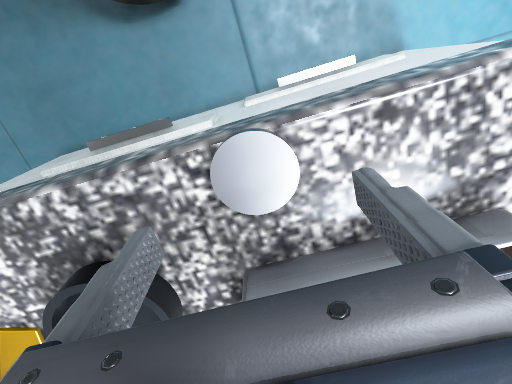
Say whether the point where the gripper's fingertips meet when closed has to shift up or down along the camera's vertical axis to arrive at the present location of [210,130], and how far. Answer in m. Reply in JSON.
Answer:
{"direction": "up", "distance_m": 0.068}

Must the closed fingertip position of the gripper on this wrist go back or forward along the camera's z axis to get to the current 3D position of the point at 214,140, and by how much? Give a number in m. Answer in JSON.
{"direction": "forward", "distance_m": 0.070}

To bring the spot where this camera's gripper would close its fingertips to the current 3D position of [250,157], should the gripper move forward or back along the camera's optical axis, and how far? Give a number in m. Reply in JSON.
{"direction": "forward", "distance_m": 0.062}

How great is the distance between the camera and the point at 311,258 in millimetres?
255

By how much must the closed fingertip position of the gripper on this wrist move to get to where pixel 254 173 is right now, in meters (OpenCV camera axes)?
(0.001, -0.027, 0.067)

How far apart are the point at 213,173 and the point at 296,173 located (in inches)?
2.55

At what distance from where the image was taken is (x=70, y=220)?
0.820 feet

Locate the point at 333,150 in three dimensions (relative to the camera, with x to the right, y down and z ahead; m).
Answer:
(0.061, -0.033, 0.226)

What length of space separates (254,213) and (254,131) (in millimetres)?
68

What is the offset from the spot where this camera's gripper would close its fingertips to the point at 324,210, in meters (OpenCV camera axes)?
(0.061, 0.004, 0.092)

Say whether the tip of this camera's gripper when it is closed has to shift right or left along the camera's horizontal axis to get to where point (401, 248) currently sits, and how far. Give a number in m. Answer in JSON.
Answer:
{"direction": "right", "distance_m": 0.054}

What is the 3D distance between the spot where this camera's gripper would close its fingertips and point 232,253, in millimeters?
120

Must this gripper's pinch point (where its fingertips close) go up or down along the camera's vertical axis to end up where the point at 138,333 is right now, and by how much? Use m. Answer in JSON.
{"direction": "down", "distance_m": 0.021}

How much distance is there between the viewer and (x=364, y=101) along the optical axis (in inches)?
8.35

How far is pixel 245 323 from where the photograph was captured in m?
0.061

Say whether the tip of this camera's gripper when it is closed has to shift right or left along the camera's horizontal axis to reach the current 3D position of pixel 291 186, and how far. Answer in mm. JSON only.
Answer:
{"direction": "right", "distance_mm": 30}

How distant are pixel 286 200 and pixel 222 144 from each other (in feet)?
0.224

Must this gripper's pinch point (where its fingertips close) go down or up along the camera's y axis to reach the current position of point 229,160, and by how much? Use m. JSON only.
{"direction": "up", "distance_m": 0.037}

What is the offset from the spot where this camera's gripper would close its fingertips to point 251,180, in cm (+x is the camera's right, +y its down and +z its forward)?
(-0.2, -2.2, 6.9)

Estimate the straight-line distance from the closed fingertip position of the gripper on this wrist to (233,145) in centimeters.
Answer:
7.6
